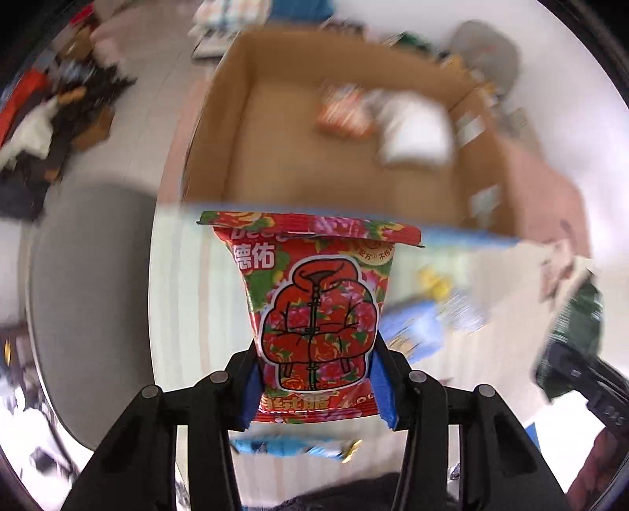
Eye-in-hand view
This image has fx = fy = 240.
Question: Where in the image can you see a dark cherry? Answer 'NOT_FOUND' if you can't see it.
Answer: NOT_FOUND

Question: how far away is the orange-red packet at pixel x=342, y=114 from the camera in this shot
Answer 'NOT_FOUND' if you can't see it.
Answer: approx. 22.7 cm

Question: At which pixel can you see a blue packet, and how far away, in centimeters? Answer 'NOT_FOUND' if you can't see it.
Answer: x=417, y=334, 23.7 cm

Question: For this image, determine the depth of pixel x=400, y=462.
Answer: approx. 25.2 cm

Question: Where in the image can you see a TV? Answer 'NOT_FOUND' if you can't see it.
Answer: NOT_FOUND

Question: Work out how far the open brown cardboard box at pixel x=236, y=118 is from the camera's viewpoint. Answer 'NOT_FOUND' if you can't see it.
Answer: approx. 23.9 cm

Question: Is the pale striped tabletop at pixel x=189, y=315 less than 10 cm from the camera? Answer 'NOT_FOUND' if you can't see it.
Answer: no

